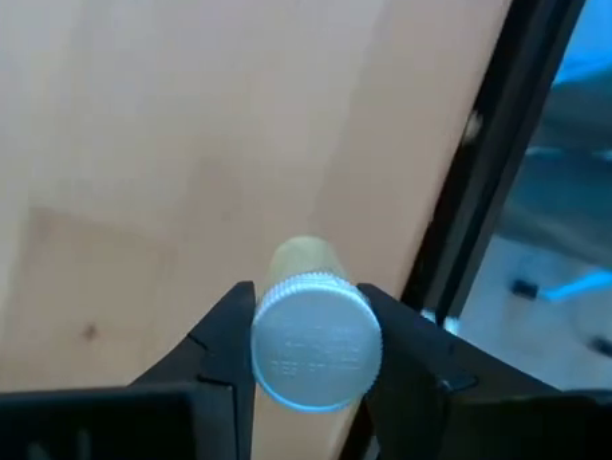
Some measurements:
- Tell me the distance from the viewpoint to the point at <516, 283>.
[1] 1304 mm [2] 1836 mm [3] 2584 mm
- [1] 1304 mm
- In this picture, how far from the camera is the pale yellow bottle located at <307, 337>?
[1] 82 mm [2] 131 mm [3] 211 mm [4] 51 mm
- [1] 82 mm
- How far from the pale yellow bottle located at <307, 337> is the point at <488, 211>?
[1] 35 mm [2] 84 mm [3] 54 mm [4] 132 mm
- [4] 132 mm
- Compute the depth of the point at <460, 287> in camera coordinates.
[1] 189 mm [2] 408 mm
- [1] 189 mm
